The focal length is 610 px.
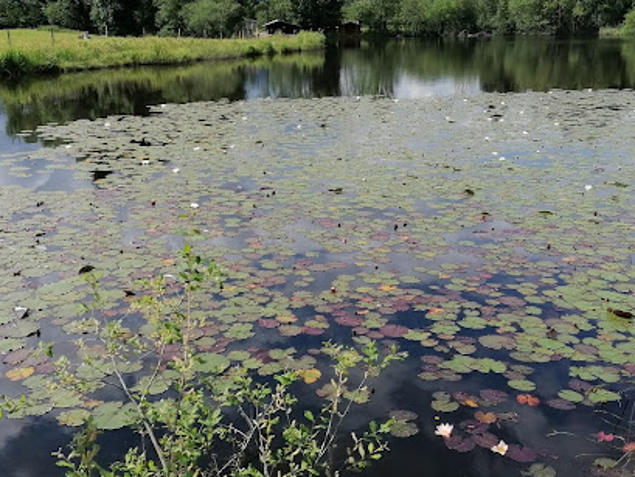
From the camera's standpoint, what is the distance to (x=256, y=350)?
461cm

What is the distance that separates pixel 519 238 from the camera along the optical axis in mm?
6876

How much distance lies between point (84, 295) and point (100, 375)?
1.35 m

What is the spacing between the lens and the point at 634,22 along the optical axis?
69.7 meters

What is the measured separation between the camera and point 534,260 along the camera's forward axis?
6.25 m

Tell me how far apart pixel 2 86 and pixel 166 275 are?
2244cm

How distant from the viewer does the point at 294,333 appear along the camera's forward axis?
485 centimetres

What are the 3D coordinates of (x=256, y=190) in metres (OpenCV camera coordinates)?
(-0.89, -0.71, 8.82)

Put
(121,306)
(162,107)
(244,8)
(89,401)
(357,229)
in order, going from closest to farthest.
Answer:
(89,401)
(121,306)
(357,229)
(162,107)
(244,8)

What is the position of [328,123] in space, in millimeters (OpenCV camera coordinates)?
(253, -2813, 14751)

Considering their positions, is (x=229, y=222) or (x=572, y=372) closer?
(x=572, y=372)

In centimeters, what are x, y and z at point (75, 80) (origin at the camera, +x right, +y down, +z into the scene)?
(-1070, -699, 2592)

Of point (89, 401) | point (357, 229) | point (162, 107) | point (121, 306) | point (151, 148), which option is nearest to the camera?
point (89, 401)

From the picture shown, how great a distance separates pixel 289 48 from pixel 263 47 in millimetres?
6469

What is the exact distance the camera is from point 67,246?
664 cm

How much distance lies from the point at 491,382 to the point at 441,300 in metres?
1.24

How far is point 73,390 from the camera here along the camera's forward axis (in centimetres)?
404

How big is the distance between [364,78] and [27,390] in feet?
83.0

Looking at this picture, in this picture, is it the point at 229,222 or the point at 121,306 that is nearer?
the point at 121,306

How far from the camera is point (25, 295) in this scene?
17.8 ft

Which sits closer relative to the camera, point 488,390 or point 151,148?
point 488,390

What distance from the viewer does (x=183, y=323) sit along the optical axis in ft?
15.9

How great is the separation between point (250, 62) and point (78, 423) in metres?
37.3
